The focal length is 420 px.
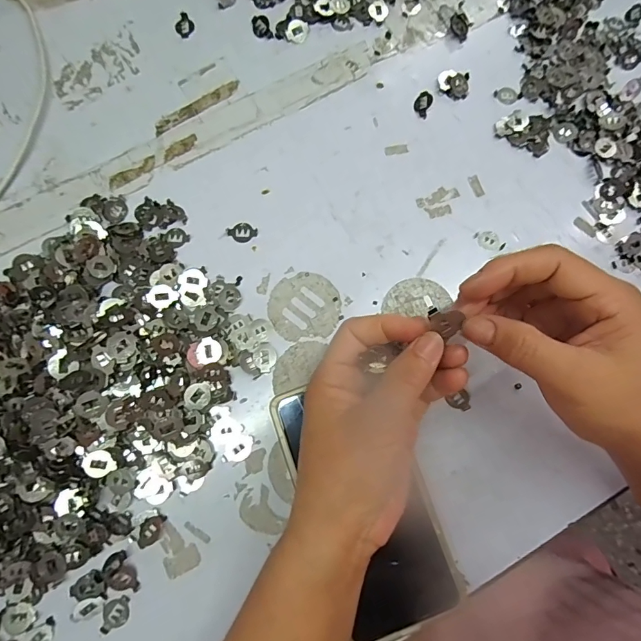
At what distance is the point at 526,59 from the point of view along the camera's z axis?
35.7 centimetres

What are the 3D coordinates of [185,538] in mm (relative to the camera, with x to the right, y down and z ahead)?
(-90, 146, 283)

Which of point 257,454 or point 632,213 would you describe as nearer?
point 257,454

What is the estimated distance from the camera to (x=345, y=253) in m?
0.324

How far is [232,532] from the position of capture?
0.284m

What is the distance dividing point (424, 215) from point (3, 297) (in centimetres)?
32.1

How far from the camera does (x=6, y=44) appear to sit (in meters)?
0.358

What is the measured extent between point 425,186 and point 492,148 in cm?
6.6

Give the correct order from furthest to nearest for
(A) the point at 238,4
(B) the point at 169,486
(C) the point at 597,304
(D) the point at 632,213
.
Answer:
(A) the point at 238,4
(D) the point at 632,213
(B) the point at 169,486
(C) the point at 597,304

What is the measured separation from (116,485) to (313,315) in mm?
177

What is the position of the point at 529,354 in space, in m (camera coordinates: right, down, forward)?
(0.104, 0.017, 0.208)

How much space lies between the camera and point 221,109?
348 mm

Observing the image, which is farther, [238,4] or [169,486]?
[238,4]

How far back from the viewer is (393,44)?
362 mm

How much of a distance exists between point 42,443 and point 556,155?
435 millimetres

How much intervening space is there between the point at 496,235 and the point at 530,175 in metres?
0.062

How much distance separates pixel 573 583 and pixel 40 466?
14.74 inches

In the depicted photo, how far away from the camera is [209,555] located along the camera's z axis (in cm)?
28.2

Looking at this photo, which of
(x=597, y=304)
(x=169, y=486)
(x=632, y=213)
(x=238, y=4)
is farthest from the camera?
(x=238, y=4)

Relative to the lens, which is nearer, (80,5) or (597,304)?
(597,304)

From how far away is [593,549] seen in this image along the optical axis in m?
0.405

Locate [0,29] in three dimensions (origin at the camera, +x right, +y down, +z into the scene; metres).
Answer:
(-0.274, -0.249, 0.360)

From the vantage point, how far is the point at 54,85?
350 mm
